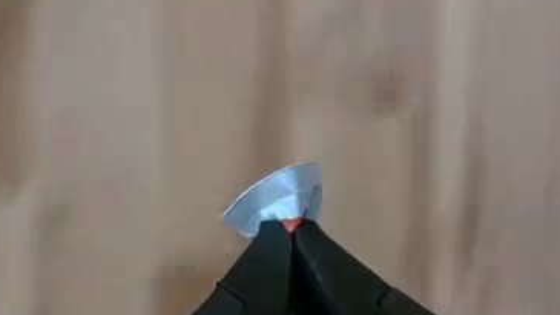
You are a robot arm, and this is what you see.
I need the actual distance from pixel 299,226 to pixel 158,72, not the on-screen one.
0.076 metres
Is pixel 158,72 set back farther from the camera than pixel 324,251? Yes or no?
Yes
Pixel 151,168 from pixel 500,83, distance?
0.107 metres
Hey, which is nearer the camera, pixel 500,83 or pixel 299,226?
Pixel 299,226
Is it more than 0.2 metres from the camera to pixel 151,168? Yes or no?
No
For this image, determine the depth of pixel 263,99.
0.151 metres
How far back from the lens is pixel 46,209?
0.156 metres
